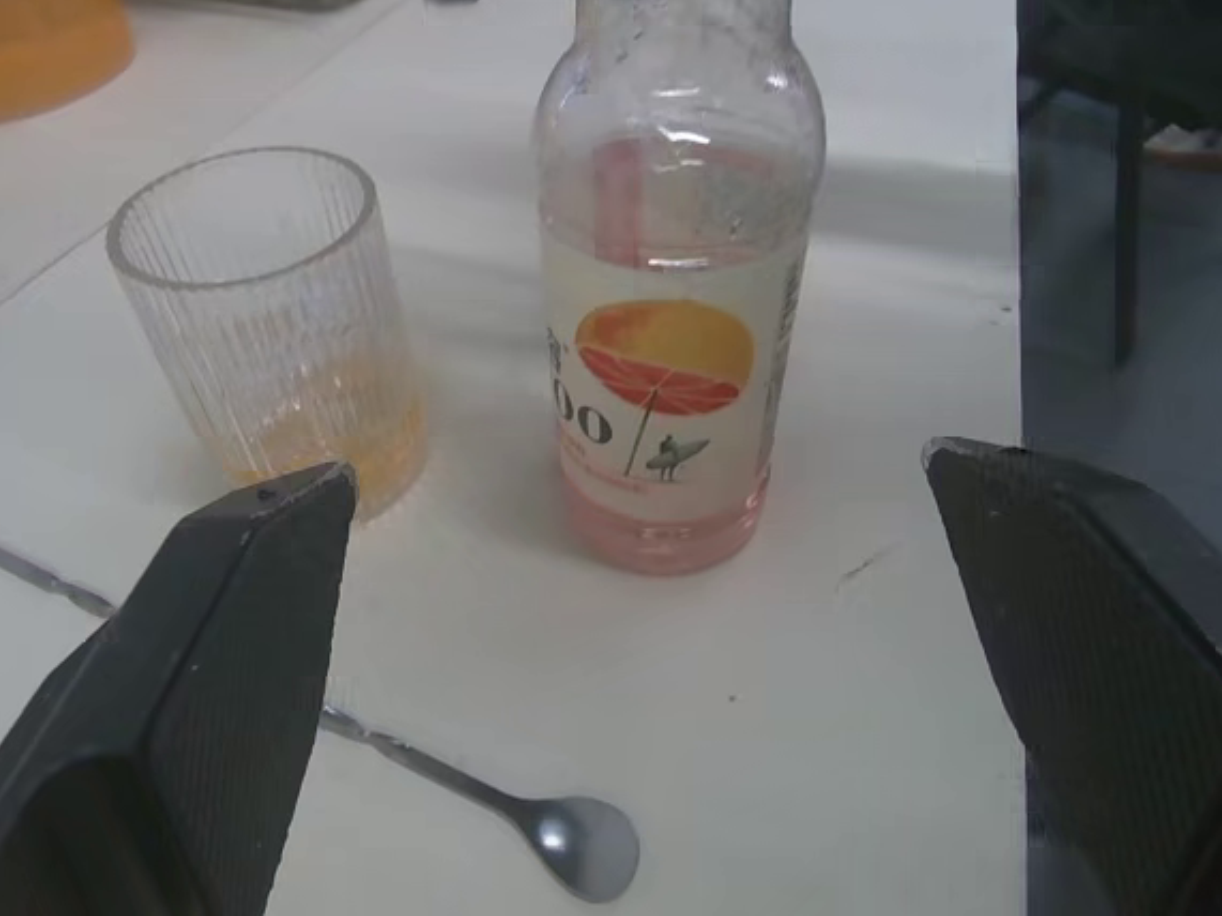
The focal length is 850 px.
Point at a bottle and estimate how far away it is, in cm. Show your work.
Location: (681, 133)
Endpoints: (542, 231), (805, 231)
Size in the image = 805 - 542 = 263 px
Actual size ≈ 5.5 cm
Depth = focal length × actual size / size in the image = 850 × 5.5 / 263 = 17.8 cm
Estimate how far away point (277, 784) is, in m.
0.07
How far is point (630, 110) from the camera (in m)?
0.16
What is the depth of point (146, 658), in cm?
6.1
